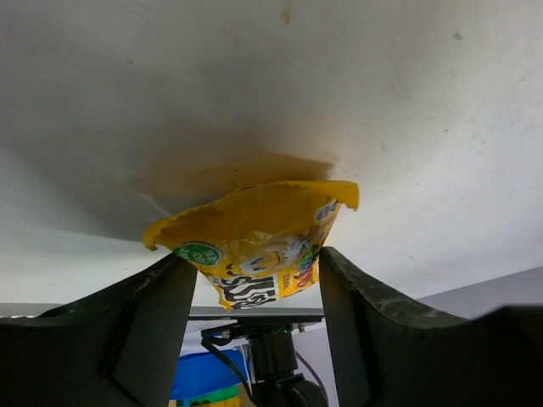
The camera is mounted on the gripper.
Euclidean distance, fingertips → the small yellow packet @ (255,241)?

4.0 centimeters

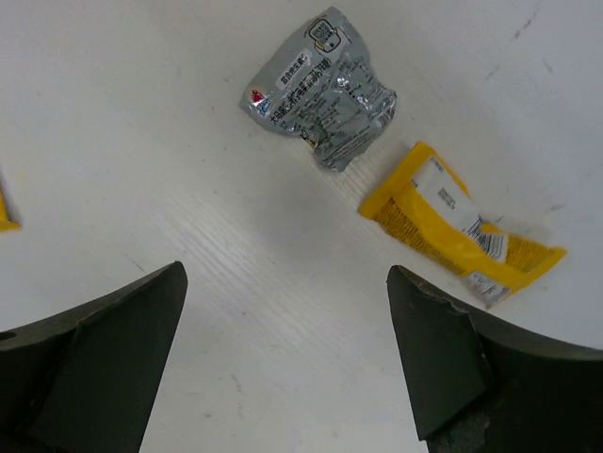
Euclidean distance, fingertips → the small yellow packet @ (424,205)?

13.1 centimeters

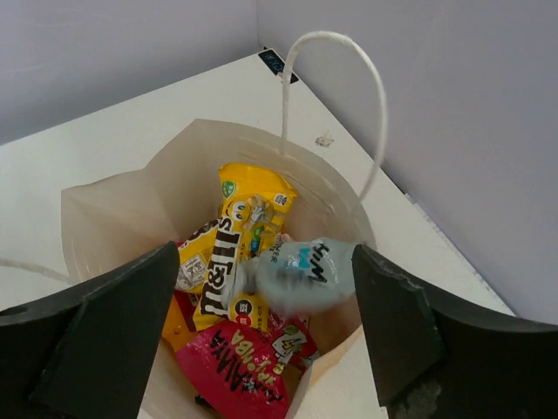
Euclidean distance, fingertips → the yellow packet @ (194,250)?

14.3 centimeters

